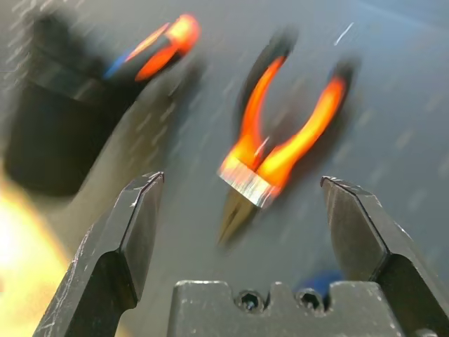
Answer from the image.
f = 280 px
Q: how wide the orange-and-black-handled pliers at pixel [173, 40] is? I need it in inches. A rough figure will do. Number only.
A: 1
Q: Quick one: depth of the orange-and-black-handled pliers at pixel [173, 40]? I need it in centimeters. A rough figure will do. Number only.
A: 20
